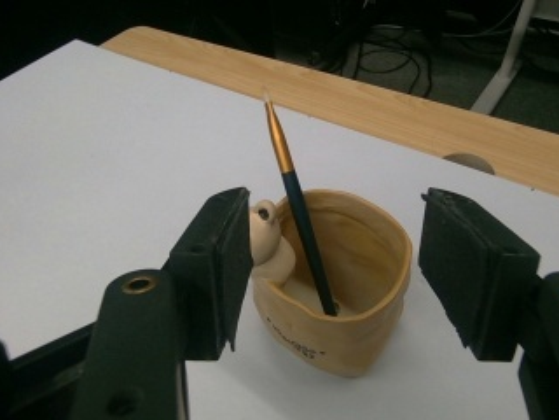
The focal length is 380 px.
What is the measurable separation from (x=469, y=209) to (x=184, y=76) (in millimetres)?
428

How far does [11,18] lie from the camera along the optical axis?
2.648ft

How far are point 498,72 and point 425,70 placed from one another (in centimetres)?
29.7

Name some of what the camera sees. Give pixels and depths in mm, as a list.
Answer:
- tan cup (348, 289): 233 mm

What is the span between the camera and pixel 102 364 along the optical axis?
55 mm

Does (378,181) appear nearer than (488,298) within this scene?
No

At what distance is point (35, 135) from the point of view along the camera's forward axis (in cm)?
41.9

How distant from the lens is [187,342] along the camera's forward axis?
7.8 centimetres

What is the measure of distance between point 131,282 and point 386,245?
0.147m

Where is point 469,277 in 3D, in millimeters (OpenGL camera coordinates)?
(39, -14, -76)

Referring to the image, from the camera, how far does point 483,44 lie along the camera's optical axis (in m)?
1.706

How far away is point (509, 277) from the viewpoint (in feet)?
0.219

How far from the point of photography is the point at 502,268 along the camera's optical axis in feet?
0.218

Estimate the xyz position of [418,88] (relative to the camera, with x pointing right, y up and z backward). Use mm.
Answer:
(591, 515, -1568)

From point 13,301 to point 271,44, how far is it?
1471 mm

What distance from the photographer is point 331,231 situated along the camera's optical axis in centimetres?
21.9

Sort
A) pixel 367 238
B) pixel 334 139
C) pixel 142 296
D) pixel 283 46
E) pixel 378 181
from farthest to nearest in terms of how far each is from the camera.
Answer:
1. pixel 283 46
2. pixel 334 139
3. pixel 378 181
4. pixel 367 238
5. pixel 142 296

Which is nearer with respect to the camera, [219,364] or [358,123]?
[219,364]
